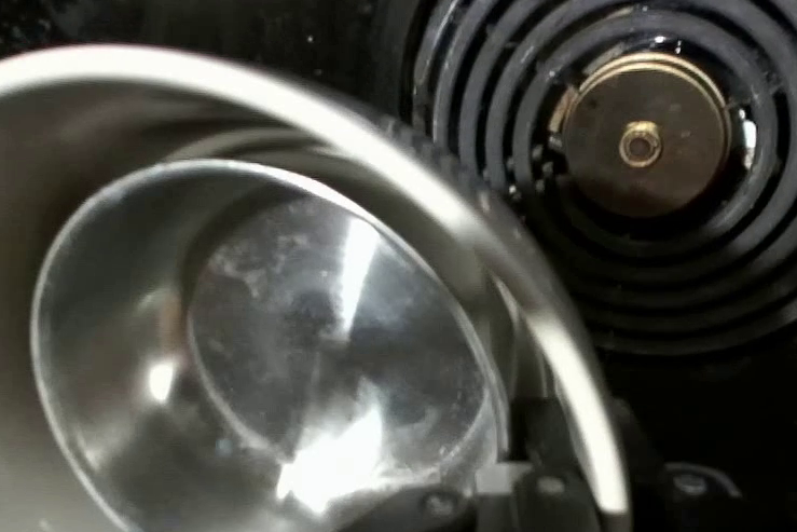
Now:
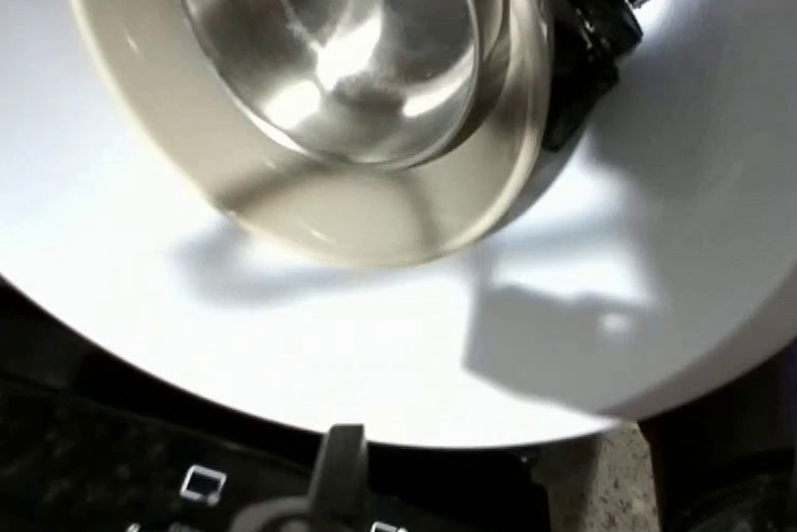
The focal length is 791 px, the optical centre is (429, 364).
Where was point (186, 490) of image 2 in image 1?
out of view
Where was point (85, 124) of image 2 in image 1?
out of view
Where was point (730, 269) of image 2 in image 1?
out of view
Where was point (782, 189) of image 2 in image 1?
out of view
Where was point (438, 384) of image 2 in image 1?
out of view
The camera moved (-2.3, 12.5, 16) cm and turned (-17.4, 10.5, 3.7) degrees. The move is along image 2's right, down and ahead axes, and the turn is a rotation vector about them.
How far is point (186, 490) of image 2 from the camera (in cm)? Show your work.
Match in image 1: out of view, so can't triangulate
Depth by eye ≈ 29.7 cm
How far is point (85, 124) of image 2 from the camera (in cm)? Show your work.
Match in image 1: out of view, so can't triangulate
Depth by eye ≈ 27.1 cm
